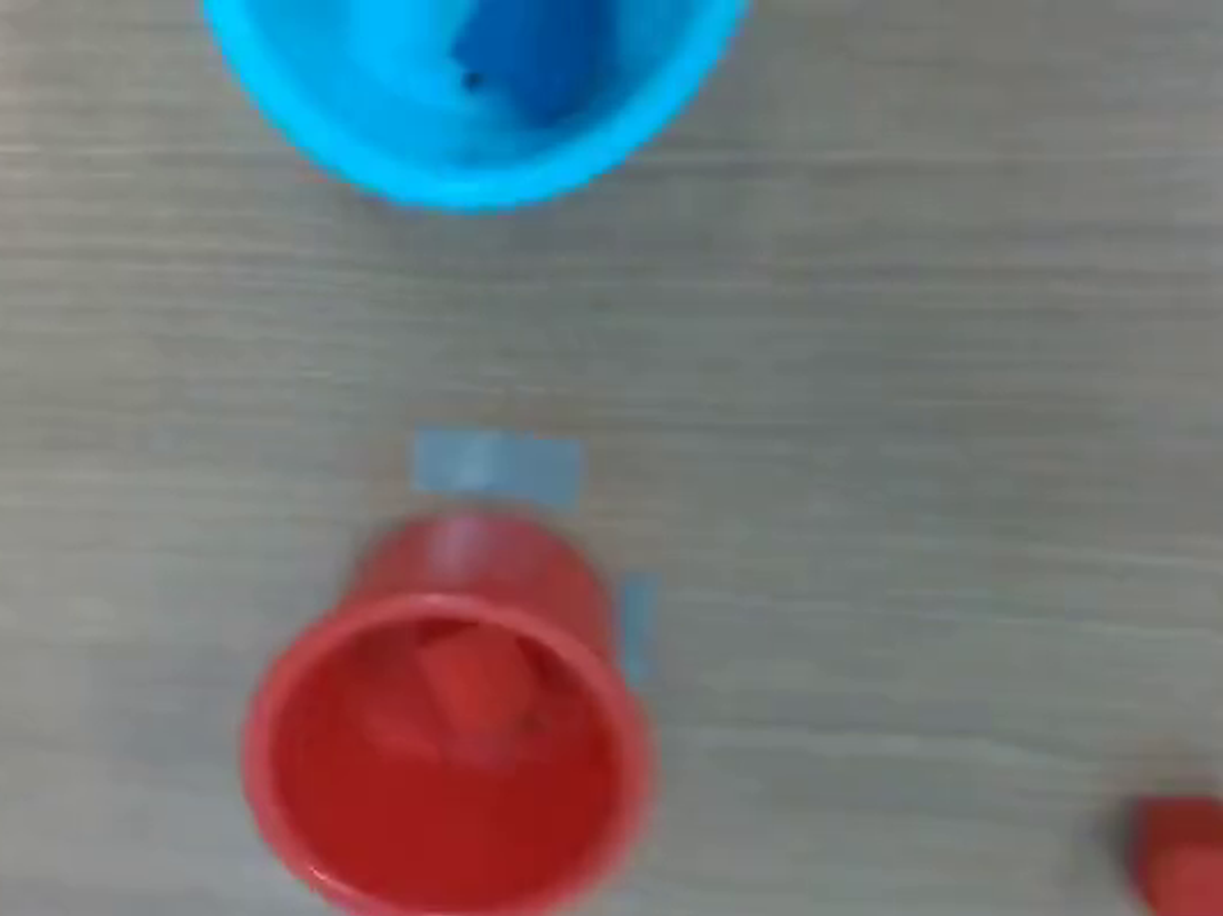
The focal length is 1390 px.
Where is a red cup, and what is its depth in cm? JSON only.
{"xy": [447, 766], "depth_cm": 39.5}
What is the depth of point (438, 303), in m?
0.35
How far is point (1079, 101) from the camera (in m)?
0.32
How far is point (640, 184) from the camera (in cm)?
33.2
